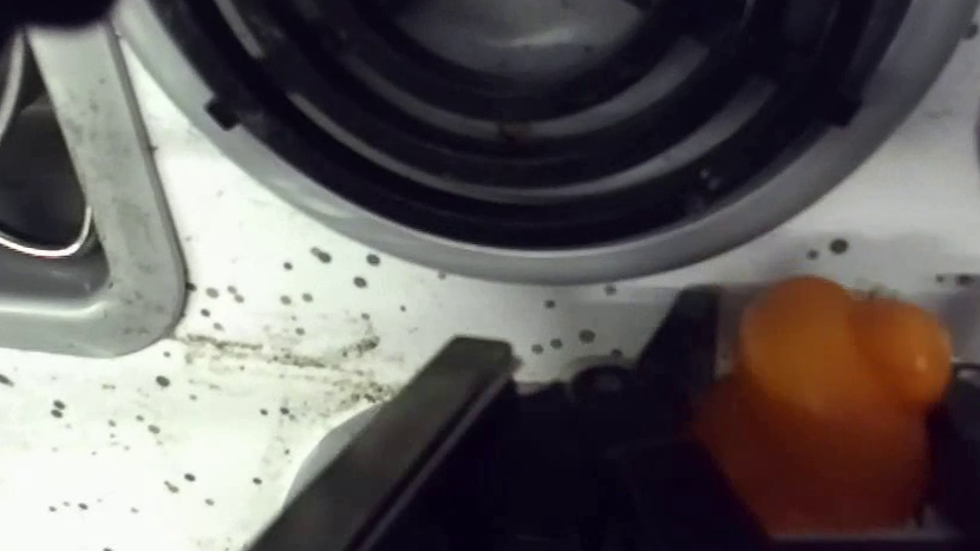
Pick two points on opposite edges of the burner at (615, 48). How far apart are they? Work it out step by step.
True size ≈ 12.5 cm
Endpoints: (136, 48), (946, 48)
Size in the image = 946 - 136 = 810 px
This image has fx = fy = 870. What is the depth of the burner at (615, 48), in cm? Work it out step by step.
Distance = focal length * true size / size in the image = 870 * 12.5 / 810 = 13.4 cm
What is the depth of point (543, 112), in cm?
13.7
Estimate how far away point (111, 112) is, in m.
0.16
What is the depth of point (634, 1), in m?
0.13
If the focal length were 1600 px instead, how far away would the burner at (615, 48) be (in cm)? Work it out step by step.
Distance = focal length * true size / size in the image = 1600 * 12.5 / 810 = 24.7 cm
